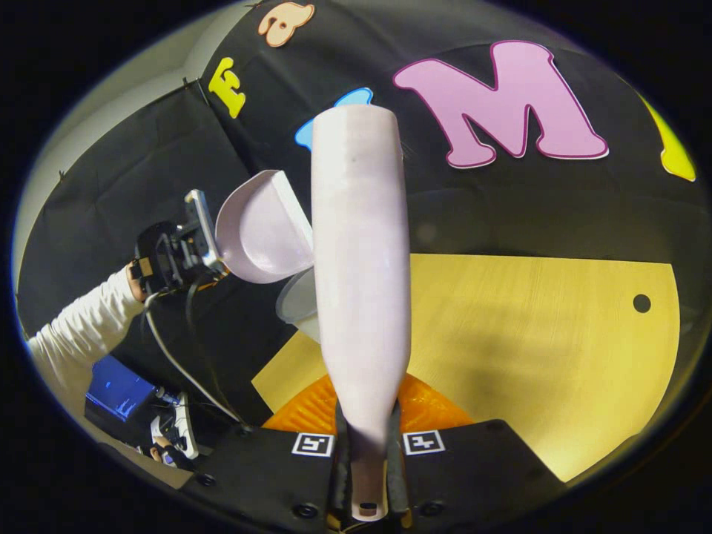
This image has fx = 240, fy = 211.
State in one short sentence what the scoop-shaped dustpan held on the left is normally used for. It is normally used for collecting swept-up dust and debris.
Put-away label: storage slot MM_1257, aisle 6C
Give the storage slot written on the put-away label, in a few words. Storage slot MM_1257
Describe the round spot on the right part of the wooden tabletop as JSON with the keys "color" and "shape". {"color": "black", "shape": "circle"}
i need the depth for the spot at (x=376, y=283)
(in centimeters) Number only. 8.5
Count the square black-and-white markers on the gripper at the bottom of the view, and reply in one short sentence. There are two square markers on the gripper.
